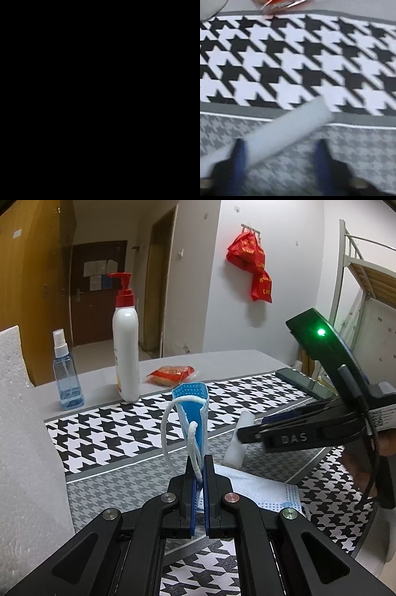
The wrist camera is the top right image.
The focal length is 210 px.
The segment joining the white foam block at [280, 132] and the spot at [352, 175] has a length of 0.06 meters.
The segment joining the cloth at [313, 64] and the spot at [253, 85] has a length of 0.06 meters.
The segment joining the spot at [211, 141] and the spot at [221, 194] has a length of 0.08 meters.
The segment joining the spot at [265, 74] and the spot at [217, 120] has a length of 0.06 meters.
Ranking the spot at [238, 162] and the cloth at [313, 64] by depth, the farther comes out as the cloth at [313, 64].
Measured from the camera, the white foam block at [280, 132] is 0.14 meters away.
